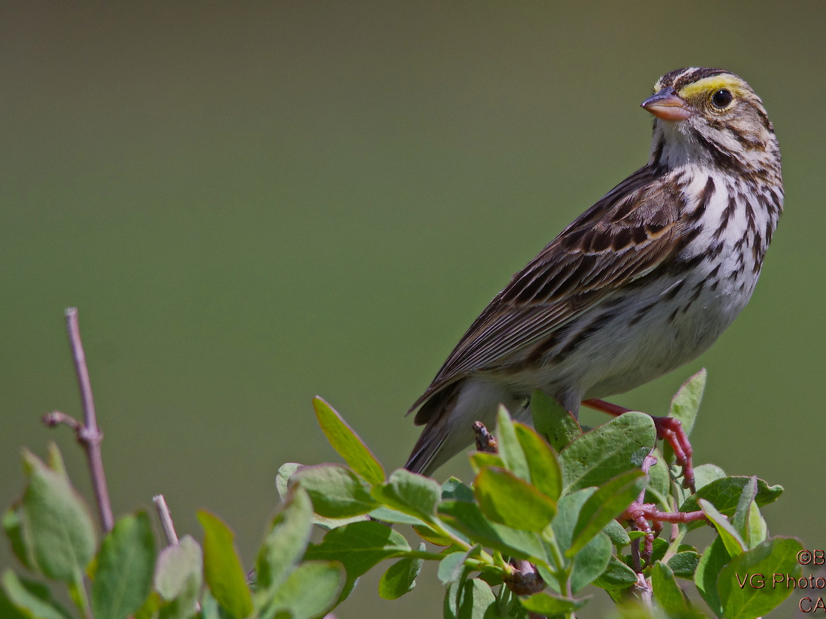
What's the distance from my viewpoint to the thin dry stick at <88, 433>? A rough figure will do. Spell it out.
Answer:
three hundred fifty-five millimetres
I need to know: is the point at <283, 528> over 200 millimetres from the camera? Write 1 for yes and 0 for no.
Answer:
1
What distance separates the green leaf at <55, 522> from the camera? A rough figure will do. Spell it out.
Answer:
three hundred thirty-three millimetres
